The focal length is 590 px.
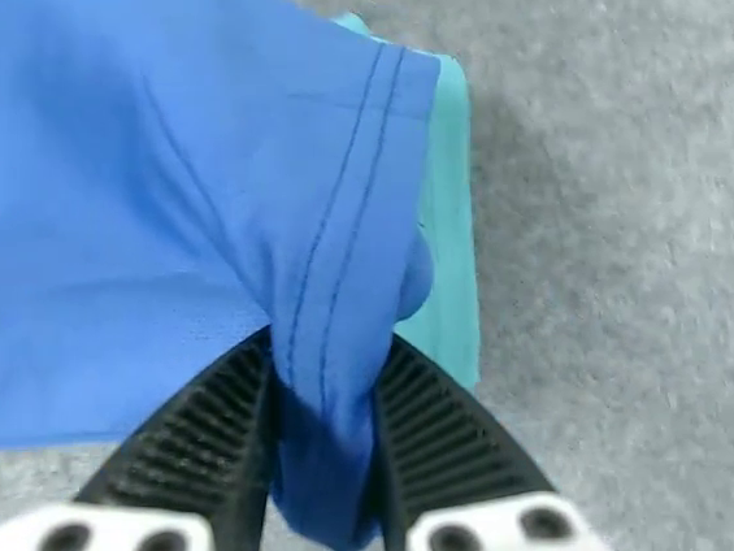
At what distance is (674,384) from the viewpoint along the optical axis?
0.289 meters

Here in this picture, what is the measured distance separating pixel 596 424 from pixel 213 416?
0.764 feet

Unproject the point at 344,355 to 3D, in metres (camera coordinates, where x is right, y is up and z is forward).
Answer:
(-0.004, -0.016, 0.116)

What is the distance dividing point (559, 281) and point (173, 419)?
22.3cm

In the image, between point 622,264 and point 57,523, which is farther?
point 622,264

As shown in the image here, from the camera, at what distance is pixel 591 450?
11.18 inches

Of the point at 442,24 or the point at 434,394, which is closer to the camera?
the point at 434,394

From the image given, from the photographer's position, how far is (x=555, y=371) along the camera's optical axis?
283mm

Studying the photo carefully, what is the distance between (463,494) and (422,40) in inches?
9.33

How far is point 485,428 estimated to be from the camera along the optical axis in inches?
3.89

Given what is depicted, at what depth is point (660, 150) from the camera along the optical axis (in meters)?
0.286

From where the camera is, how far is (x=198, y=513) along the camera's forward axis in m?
0.082

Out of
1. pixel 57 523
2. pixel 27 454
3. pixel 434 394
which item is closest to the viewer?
pixel 57 523

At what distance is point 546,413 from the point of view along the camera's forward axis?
0.924ft

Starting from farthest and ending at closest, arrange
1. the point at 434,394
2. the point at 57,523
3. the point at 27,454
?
the point at 27,454 > the point at 434,394 > the point at 57,523

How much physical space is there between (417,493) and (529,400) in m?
0.206

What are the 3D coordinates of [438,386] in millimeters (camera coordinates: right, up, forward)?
(13, -20, 110)

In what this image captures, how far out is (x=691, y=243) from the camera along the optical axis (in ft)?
0.948

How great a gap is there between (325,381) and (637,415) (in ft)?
0.734

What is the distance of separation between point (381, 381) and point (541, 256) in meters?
0.188

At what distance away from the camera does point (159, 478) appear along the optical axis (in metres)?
0.086

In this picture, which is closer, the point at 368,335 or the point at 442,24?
the point at 368,335

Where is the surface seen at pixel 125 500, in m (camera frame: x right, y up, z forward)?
(-0.033, -0.031, 0.081)
